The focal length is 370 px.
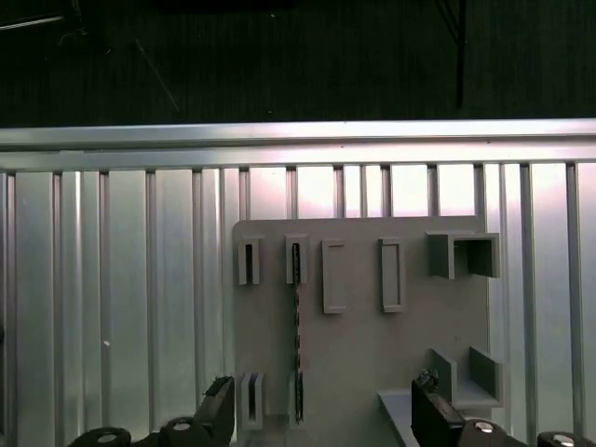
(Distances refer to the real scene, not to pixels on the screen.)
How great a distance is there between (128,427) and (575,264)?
402 mm

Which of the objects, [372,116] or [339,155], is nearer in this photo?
[339,155]

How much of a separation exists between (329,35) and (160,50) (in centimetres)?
52.4

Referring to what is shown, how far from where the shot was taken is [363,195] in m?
0.31

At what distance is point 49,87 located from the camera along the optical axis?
1.14m

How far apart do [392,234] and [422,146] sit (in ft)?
0.26

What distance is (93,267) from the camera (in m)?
0.31

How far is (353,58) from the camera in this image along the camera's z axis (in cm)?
113.5

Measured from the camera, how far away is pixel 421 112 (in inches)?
44.70

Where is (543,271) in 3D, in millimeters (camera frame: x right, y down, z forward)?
(208, 37, 309)

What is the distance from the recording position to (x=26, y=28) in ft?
3.57

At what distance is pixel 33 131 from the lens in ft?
1.00

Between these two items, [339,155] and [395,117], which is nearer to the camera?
[339,155]

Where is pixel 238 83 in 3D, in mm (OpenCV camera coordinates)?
(-182, -444, 1130)

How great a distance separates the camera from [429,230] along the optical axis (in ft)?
1.00

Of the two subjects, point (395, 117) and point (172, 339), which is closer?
point (172, 339)

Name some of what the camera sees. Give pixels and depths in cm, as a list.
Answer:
- grey holder tray [363, 364]: 30.1 cm

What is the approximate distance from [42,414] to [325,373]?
23.9 centimetres
